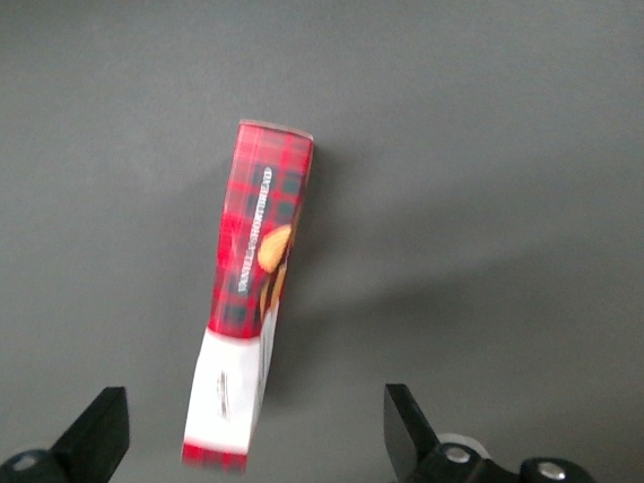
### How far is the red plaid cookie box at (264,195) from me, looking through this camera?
0.236 m.

